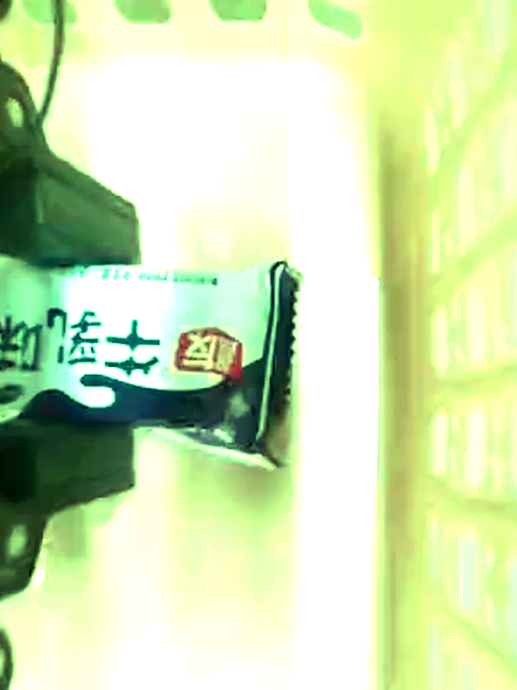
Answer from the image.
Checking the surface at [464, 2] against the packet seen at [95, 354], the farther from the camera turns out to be the packet seen at [95, 354].
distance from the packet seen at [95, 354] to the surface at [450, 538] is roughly 3 in
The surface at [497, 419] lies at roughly 4 in from the camera.
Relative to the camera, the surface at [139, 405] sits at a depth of 6 in.
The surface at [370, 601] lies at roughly 6 in from the camera.
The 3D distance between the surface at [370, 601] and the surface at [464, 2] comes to 5 in.
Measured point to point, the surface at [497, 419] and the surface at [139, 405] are 3 in apart.
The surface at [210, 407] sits 6 in from the camera.
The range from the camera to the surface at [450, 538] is 5 in.
